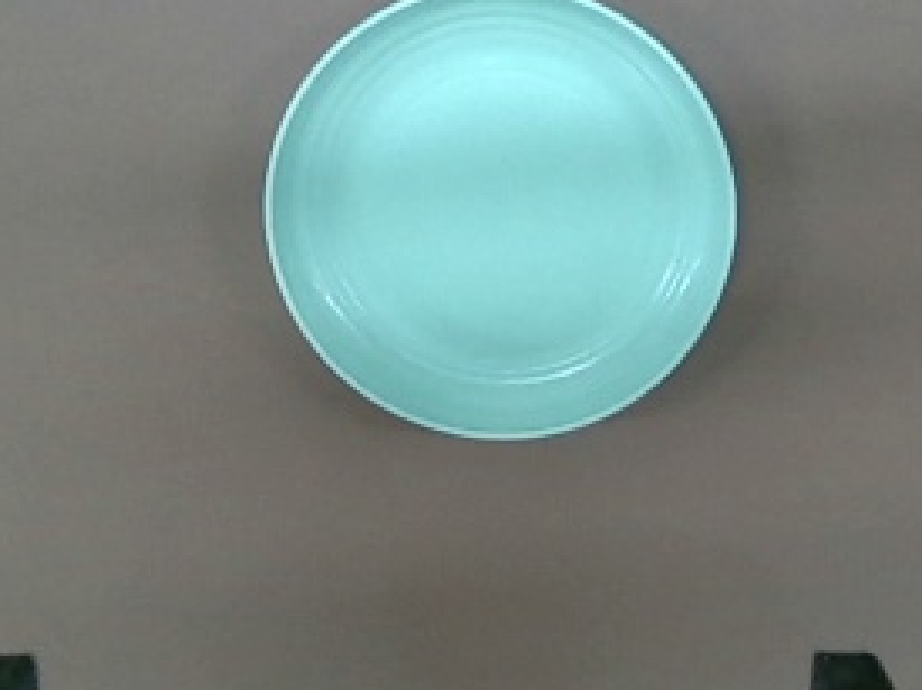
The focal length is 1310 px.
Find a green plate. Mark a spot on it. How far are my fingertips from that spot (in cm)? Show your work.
Where the fingertips would meet: at (429, 683), depth ≈ 16.4 cm
Green plate: at (496, 207), depth ≈ 56.5 cm
Forward = object depth − fingertip depth = 56.5 − 16.4 = 40.1 cm
Right of the fingertips ≈ 0.4 cm
Down from the fingertips ≈ -5.5 cm
Distance = √(forward² + right² + down²) = √(40.1² + 0.4² + (-5.5)²) = 40.5 cm
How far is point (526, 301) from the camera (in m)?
0.572
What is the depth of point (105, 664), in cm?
62.7
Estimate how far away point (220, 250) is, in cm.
57.9
